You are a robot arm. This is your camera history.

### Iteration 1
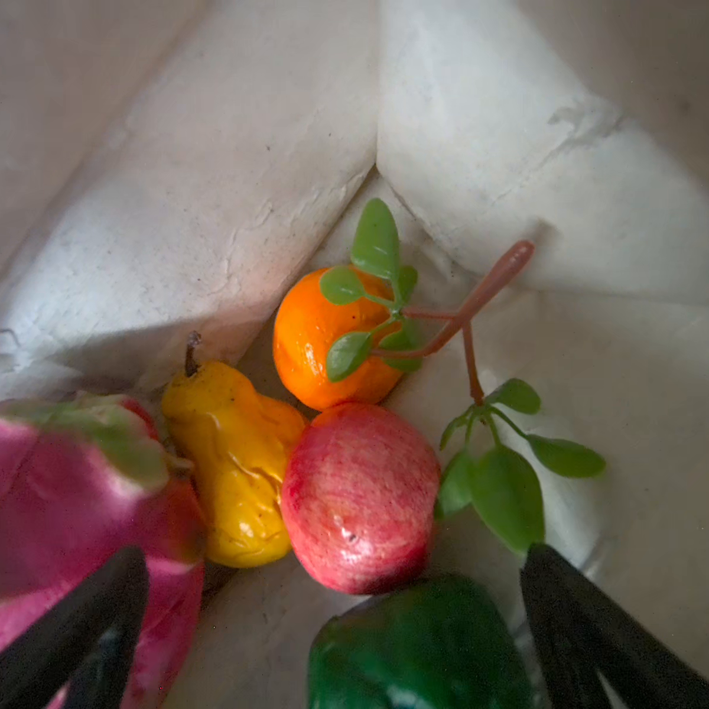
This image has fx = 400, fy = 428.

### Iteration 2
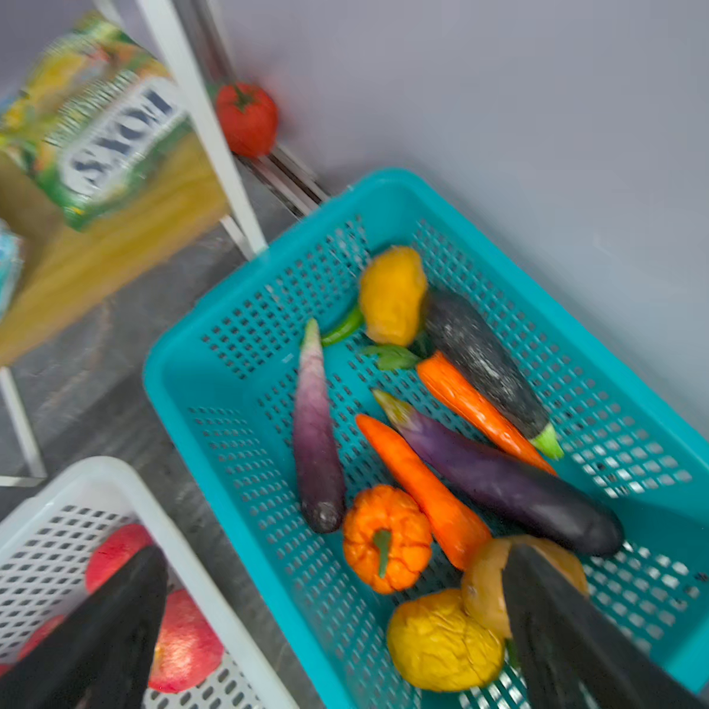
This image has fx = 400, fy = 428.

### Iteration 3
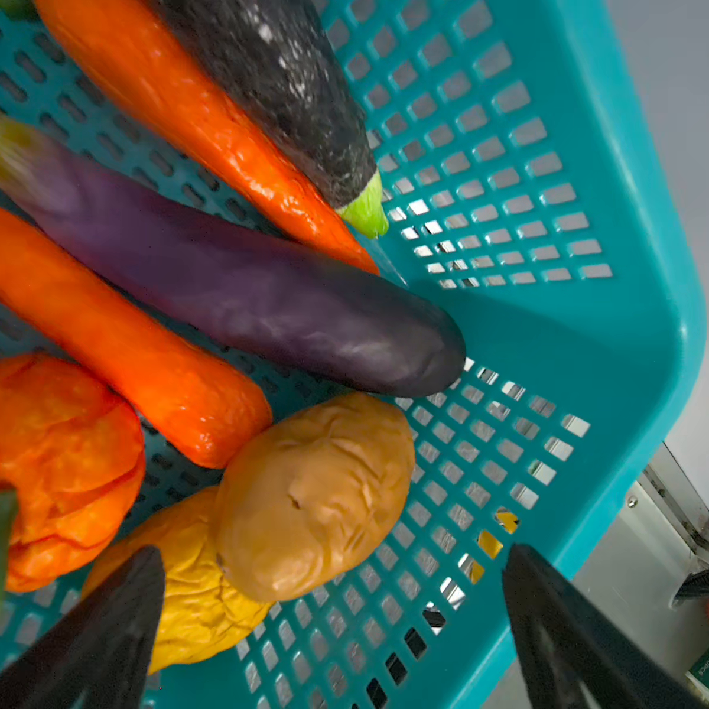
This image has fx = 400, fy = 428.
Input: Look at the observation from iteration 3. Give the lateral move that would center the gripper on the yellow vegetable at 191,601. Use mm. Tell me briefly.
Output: Close to 51 millimeters left.
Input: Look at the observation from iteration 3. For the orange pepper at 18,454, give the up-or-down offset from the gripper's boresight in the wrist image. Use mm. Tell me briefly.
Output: Nudge it 13 millimeters up.
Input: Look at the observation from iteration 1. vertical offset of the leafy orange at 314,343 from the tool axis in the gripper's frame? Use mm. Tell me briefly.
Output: The leafy orange at 314,343 is 15 millimeters up.
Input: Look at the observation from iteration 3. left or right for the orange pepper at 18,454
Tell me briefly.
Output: I'd say left.
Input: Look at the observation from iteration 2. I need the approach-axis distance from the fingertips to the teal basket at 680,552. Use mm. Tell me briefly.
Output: Approx. 107 millimeters.
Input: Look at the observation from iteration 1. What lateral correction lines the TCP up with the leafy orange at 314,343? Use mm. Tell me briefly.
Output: It comes to 6 millimeters left.
